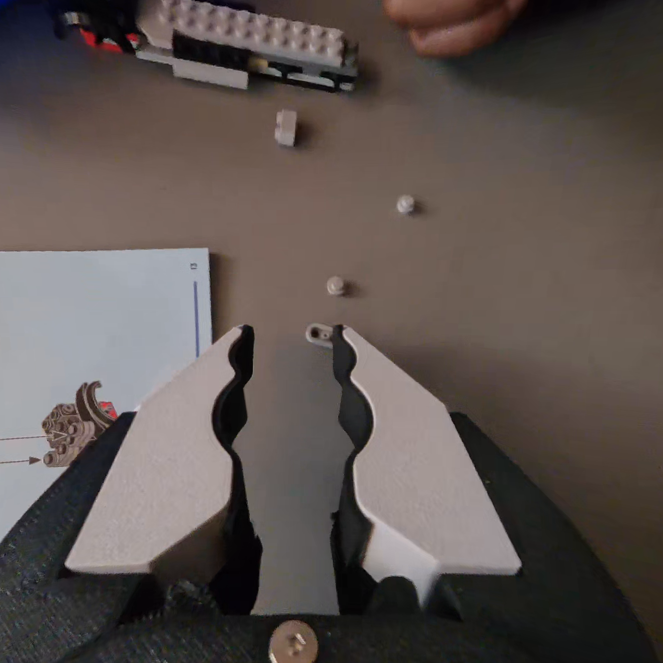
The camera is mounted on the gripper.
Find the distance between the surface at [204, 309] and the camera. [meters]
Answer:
0.160m
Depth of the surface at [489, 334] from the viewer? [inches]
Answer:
7.4in
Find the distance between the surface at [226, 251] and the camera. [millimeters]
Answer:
172mm
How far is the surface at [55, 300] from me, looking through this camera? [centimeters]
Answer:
14.9cm
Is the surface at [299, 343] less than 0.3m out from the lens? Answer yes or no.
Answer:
yes
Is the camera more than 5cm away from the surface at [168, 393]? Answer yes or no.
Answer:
yes
